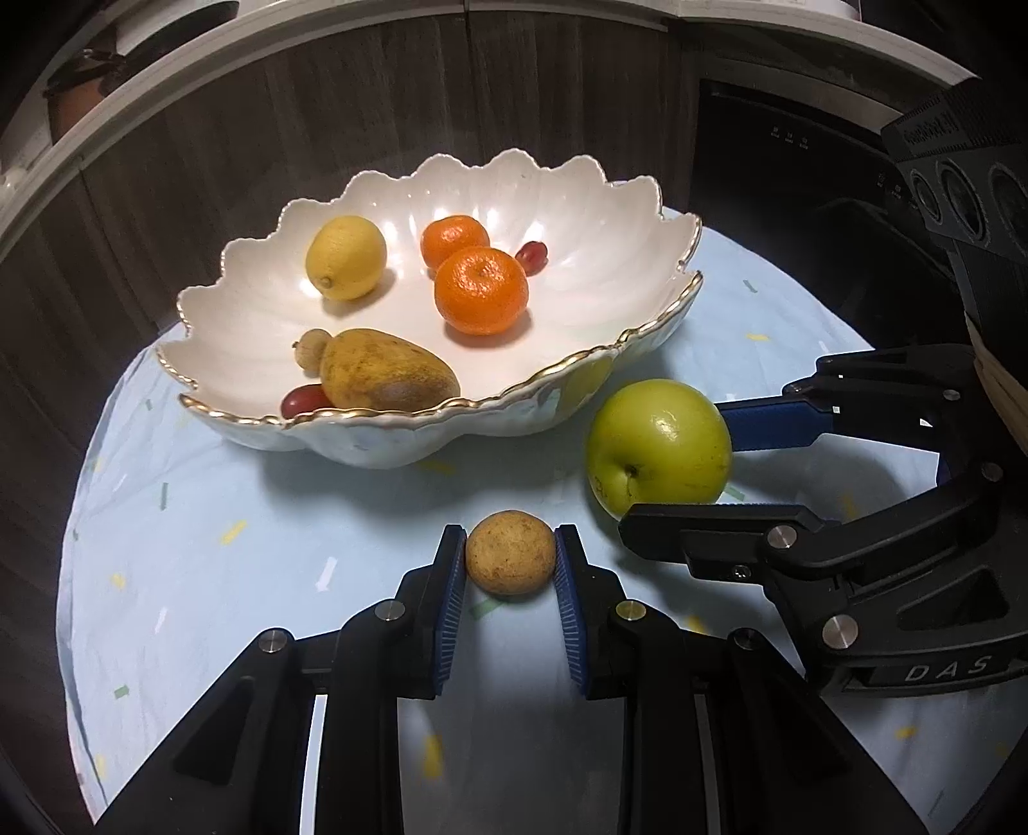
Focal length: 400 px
### What does the small brown longan-like fruit @ (512,549) measure across?
(1) 2.5 cm
(2) 5.1 cm
(3) 10.4 cm
(4) 21.1 cm
(1) 2.5 cm

### Could you estimate how far the small brown longan-like fruit @ (512,549) is from the camera?
(1) 10.5 cm
(2) 17.8 cm
(1) 10.5 cm

### In three-dimensional space, how far apart are the dimpled lemon @ (344,265) and the scalloped white bowl @ (615,288)?
(1) 10.8 cm
(2) 15.6 cm
(3) 7.5 cm
(2) 15.6 cm

